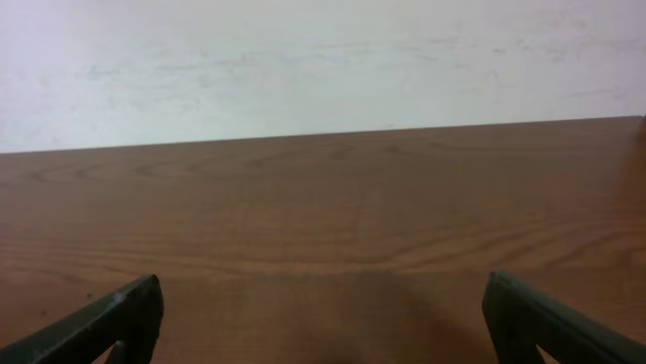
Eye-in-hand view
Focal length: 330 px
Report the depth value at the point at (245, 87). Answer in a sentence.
I'd say 571 mm.

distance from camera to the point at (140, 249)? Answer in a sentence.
It's roughly 374 mm from the lens.

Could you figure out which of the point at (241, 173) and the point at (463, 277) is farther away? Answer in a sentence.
The point at (241, 173) is the more distant one.

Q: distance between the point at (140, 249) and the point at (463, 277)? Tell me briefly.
Just about 347 mm.

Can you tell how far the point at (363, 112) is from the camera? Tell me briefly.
Around 583 mm.

